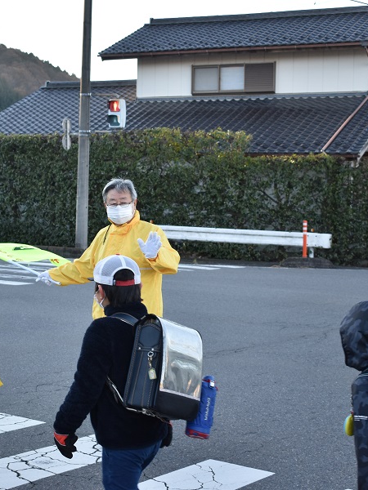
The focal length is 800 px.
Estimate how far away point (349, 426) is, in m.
3.23
